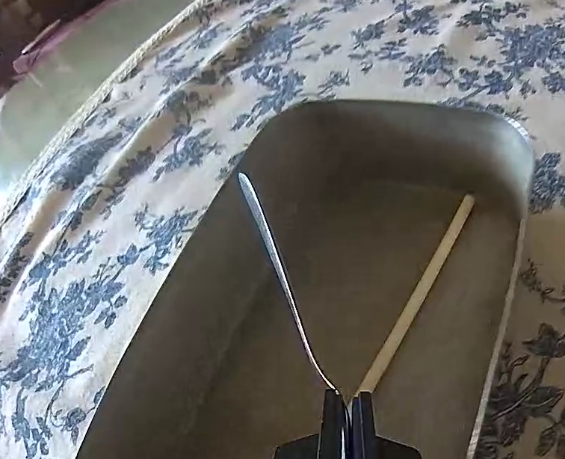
Input: Of the point at (51, 64) and the point at (90, 397), is the latter farther from the camera? (Y/N)
Output: N
Input: The point at (418, 202) nearer to the lens than the point at (432, 13)? (Y/N)
Output: Y
Input: I'm trying to figure out if the point at (195, 132) or the point at (367, 267) is closer to the camera. Which?
Output: the point at (367, 267)
Input: Tell me how far into the scene the point at (472, 395) sits, measured from the camera. In cm, please.
Output: 16 centimeters
